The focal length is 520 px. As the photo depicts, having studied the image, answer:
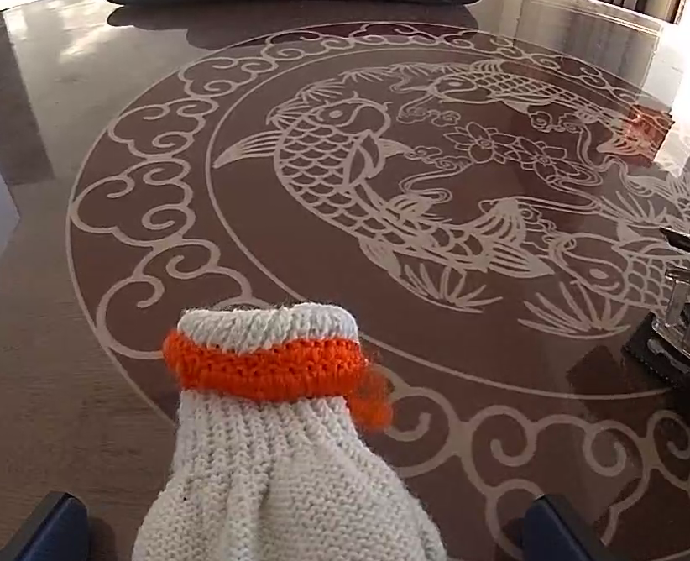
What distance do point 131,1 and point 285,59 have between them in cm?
17.8

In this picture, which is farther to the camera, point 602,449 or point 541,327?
point 541,327

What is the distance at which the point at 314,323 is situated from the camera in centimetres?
9.1

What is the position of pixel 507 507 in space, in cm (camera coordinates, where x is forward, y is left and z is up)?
(11.4, -4.1, -5.4)

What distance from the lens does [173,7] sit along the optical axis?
0.348m

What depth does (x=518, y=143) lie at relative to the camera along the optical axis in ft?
0.741

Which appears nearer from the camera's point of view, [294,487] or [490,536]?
[294,487]

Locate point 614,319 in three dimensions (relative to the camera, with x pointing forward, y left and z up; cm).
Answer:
(15.8, -9.2, -1.0)

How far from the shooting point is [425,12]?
35.2 cm

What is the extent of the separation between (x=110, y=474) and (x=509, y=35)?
1.204 ft

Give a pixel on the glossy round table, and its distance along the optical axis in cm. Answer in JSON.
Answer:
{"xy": [399, 171], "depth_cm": 20.1}

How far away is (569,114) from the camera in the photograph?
256 millimetres

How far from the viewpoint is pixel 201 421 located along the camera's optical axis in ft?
0.280

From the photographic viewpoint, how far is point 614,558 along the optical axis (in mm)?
75

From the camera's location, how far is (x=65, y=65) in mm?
278

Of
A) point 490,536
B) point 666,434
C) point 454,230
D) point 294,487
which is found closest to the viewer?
point 294,487

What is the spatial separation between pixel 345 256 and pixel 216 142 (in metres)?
0.086

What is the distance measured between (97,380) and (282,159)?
0.113 m
